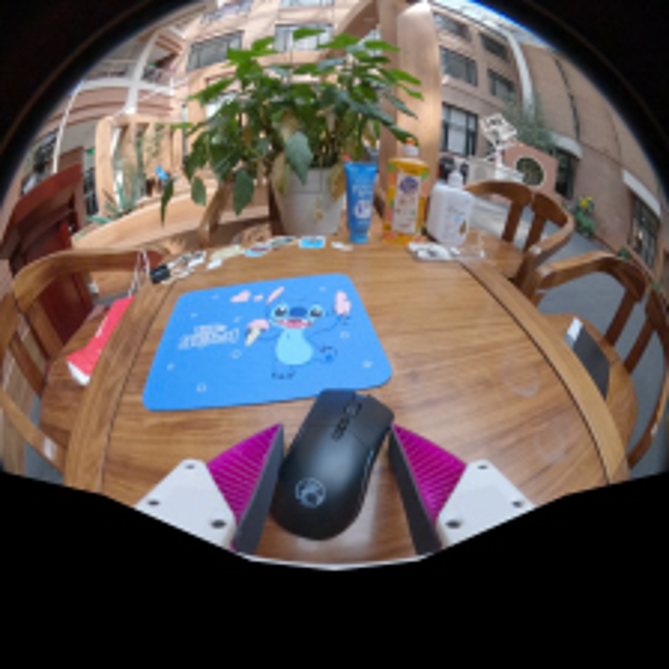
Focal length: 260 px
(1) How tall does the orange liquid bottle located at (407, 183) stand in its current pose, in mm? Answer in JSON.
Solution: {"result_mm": 183}
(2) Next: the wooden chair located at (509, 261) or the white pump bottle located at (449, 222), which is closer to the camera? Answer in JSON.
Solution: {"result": "white pump bottle"}
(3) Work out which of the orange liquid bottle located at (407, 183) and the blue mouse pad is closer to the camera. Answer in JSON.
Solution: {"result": "blue mouse pad"}
